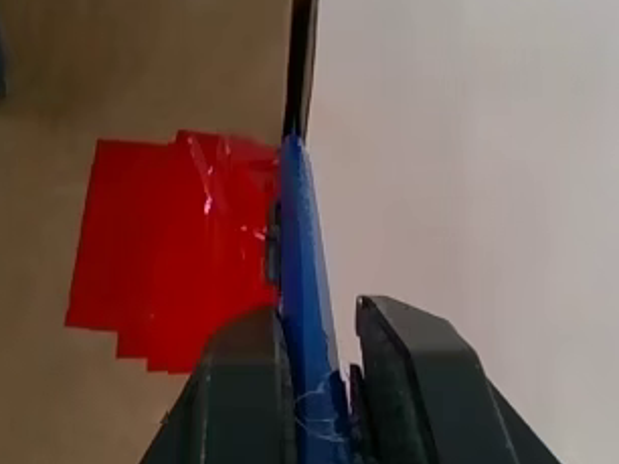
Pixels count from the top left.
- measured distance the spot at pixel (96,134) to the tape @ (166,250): 0.030m
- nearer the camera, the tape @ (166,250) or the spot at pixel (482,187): the tape @ (166,250)
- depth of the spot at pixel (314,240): 0.110m
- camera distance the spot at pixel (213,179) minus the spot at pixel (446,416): 0.104m
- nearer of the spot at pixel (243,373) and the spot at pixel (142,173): the spot at pixel (243,373)
